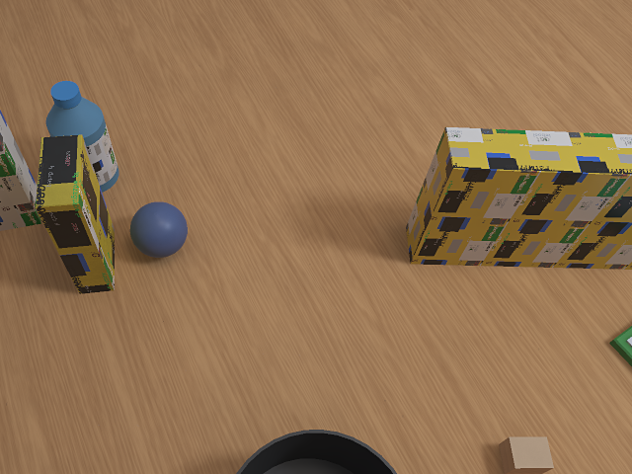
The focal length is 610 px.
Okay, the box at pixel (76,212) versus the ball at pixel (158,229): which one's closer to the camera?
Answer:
the box
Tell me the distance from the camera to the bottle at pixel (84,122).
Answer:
0.696 meters
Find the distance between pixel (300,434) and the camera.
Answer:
0.558 meters
